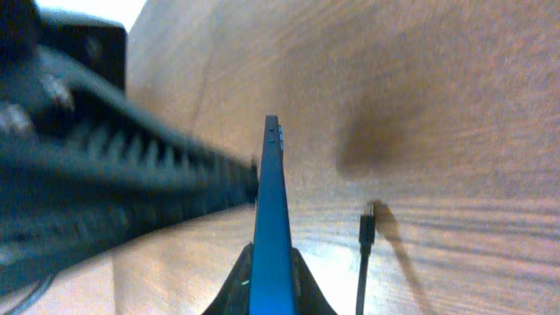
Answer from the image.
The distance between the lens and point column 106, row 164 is 66mm.
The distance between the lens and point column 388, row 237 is 179mm.
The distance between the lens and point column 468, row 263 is 147mm.
